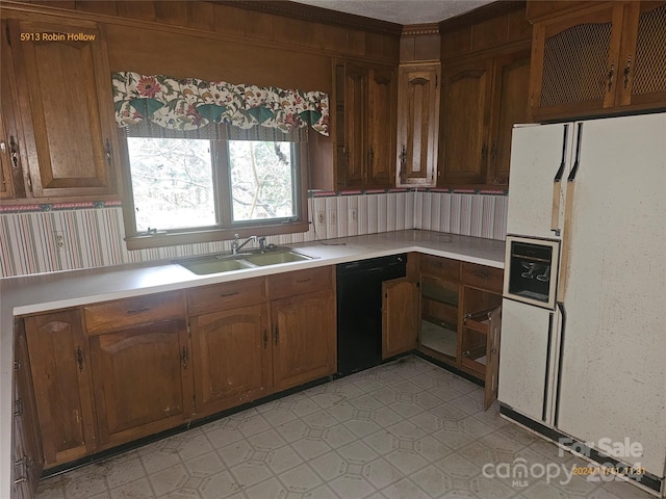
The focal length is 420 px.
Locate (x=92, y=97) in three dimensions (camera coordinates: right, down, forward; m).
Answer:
(-1.30, -0.82, 2.25)

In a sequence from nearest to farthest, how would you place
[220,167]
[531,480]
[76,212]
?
1. [531,480]
2. [76,212]
3. [220,167]

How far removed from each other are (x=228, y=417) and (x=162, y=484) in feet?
1.92

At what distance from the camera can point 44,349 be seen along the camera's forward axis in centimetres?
195

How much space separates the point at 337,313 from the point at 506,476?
53.0 inches

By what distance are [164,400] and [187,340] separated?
0.35 m

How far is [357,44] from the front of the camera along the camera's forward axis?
312cm

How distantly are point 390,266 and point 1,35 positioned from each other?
2.55 m

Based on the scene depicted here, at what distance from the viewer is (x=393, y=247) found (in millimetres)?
3047

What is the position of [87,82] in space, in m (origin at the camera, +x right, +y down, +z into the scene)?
(-1.31, -0.89, 2.23)

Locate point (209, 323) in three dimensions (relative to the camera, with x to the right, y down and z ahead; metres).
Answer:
(-0.70, 0.42, 2.38)

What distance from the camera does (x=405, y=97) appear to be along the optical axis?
11.0ft

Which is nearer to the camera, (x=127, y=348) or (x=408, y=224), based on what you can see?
(x=127, y=348)

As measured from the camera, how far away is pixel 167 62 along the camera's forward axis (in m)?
2.46

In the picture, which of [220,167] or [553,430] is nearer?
[553,430]

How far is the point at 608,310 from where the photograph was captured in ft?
6.47

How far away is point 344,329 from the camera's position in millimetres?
2932

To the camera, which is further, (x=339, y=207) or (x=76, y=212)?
(x=339, y=207)

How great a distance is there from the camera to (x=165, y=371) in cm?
229

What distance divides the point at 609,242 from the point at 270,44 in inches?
91.4

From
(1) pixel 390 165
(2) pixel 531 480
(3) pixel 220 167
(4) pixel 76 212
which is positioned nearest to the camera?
(2) pixel 531 480

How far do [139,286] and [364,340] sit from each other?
1.59 metres

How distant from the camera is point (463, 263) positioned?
9.32ft
